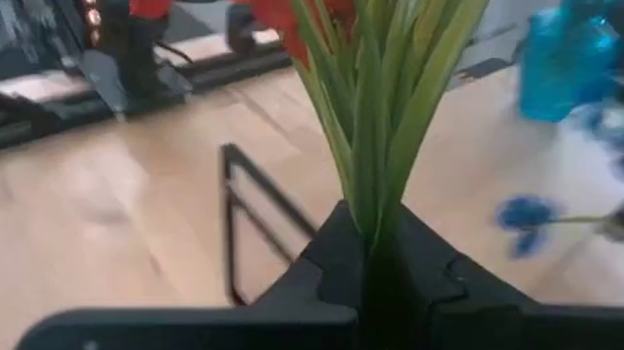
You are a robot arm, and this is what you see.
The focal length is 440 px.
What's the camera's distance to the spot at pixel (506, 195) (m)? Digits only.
0.345
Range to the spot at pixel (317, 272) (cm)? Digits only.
7.1
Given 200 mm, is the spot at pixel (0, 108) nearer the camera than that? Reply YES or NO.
NO.
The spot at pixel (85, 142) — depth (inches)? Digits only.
23.9
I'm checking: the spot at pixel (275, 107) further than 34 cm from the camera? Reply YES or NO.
YES.
